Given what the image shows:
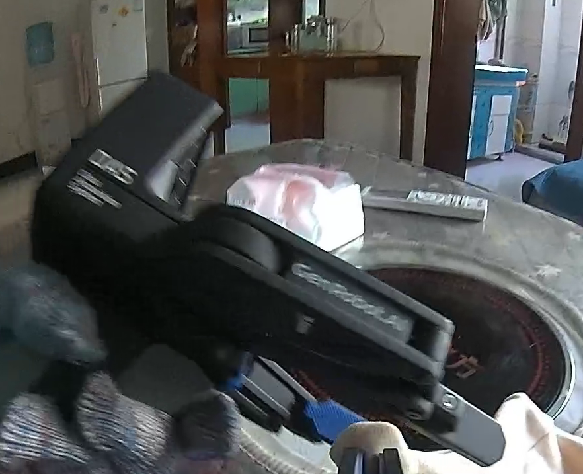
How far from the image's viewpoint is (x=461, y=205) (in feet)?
1.879

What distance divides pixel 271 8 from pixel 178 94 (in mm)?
3605

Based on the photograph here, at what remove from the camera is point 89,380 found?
0.392 feet

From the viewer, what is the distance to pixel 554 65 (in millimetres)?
3872

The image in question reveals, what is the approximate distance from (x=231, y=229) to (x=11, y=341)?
0.242ft

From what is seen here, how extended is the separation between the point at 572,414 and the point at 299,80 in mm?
2028

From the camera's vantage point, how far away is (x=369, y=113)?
9.063ft

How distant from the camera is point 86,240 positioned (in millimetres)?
125

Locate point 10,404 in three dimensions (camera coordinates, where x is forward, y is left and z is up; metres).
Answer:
(0.107, 0.074, -0.038)

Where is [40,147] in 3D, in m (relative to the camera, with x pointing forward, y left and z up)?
(4.061, 2.287, 0.916)

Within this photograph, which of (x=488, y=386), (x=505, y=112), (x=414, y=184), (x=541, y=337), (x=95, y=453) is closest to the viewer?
(x=95, y=453)

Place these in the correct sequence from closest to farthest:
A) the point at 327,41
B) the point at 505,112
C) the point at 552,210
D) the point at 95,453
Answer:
the point at 95,453
the point at 552,210
the point at 327,41
the point at 505,112

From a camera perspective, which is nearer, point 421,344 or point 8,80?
point 421,344

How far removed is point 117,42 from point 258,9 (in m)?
1.604

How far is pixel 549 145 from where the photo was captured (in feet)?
12.876

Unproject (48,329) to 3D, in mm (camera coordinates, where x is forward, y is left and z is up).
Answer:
(112, 62, -20)

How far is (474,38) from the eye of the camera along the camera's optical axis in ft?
7.928

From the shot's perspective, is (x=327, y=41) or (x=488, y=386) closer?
(x=488, y=386)

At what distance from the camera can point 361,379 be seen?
132 millimetres

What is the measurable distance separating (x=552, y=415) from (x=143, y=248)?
0.906 feet

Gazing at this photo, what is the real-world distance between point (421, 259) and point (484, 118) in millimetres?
3009

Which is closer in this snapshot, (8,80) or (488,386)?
(488,386)

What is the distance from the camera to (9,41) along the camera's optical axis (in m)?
3.662
